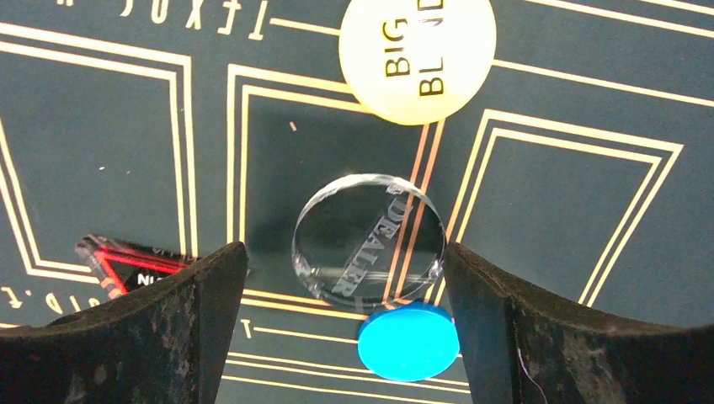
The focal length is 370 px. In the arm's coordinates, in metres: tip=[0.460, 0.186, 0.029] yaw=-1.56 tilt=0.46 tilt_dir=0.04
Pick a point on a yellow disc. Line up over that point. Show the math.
Yellow disc: at (418, 44)
Spot straight below the gripper: (347, 240)
Error right in the image ≈ 0.025 m
Error up in the image ≈ 0.078 m
Image right, in the arm's axes = (cos(yaw), sin(yaw)) = (cos(-1.56), sin(-1.56)) = (0.011, -1.000)
Image up, in the arm's axes = (-sin(yaw), cos(yaw)) = (1.000, 0.011)
Move = error right × image right + error up × image up = 0.025 × (0.011, -1.000) + 0.078 × (1.000, 0.011) = (0.078, -0.024) m
Goal = tip + move = (0.460, 0.186) + (0.078, -0.024) = (0.538, 0.162) m
Distance to move = √(0.078² + (-0.024)²) = 0.082 m
Lined up to begin with (within 0.02 m)? 0.082 ≥ 0.02, so no
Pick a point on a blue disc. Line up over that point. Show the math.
Blue disc: at (407, 344)
Spot straight below the gripper: (347, 240)
Error right in the image ≈ 0.028 m
Error up in the image ≈ -0.057 m
Image right, in the arm's axes = (cos(yaw), sin(yaw)) = (cos(-1.56), sin(-1.56)) = (0.011, -1.000)
Image up, in the arm's axes = (-sin(yaw), cos(yaw)) = (1.000, 0.011)
Move = error right × image right + error up × image up = 0.028 × (0.011, -1.000) + (-0.057) × (1.000, 0.011) = (-0.057, -0.029) m
Goal = tip + move = (0.460, 0.186) + (-0.057, -0.029) = (0.403, 0.157) m
Distance to move = √((-0.057)² + (-0.029)²) = 0.064 m
Lined up to begin with (within 0.02 m)? 0.064 ≥ 0.02, so no
